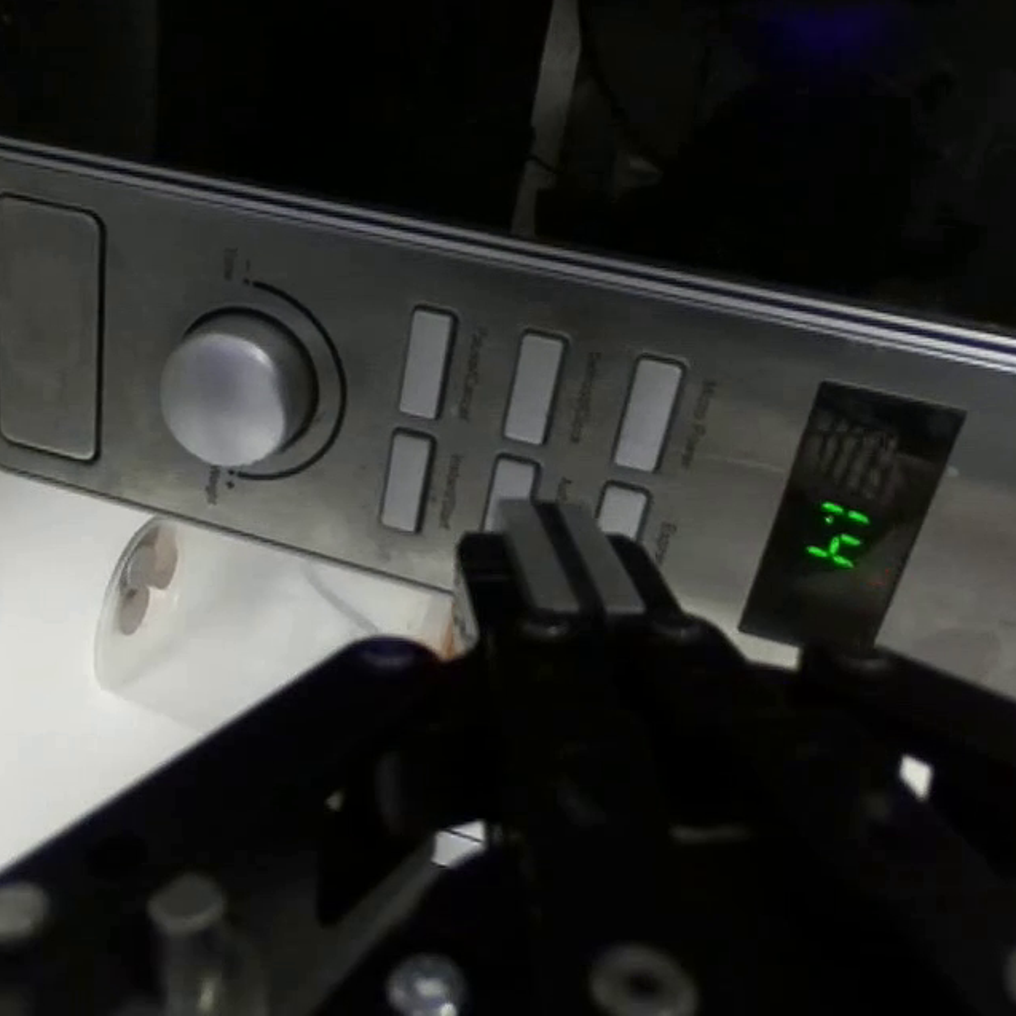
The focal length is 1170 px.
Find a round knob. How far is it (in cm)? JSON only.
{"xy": [238, 386], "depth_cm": 23.7}
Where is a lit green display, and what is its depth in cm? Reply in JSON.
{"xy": [838, 531], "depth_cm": 21.4}
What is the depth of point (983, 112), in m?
0.181
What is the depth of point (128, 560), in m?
0.428
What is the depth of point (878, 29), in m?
0.182
